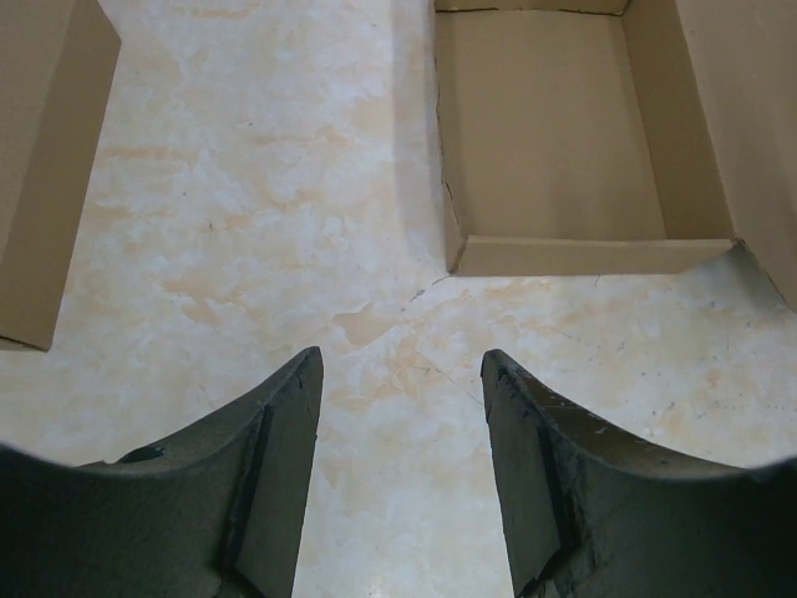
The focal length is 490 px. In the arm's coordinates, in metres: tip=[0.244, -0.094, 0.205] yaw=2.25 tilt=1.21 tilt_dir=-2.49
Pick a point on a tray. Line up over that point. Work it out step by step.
Tray: pixel (548, 125)
Where the gripper would land: (390, 422)
Error right in the picture: about 0.129 m
Error up in the picture: about 0.242 m
Picture right, in the arm's axes = (cos(yaw), sin(yaw)) = (cos(2.25), sin(2.25)) = (-0.628, 0.778)
Picture up, in the arm's axes = (-sin(yaw), cos(yaw)) = (-0.778, -0.628)
Move = error right * picture right + error up * picture up = 0.129 * (-0.628, 0.778) + 0.242 * (-0.778, -0.628) = (-0.269, -0.052) m
Goal = tip + move = (0.244, -0.094) + (-0.269, -0.052) = (-0.025, -0.146) m
Length of the move = sqrt((-0.269)^2 + (-0.052)^2) = 0.274 m
Lined up before the move (within 0.02 m)? 0.274 >= 0.02, so no
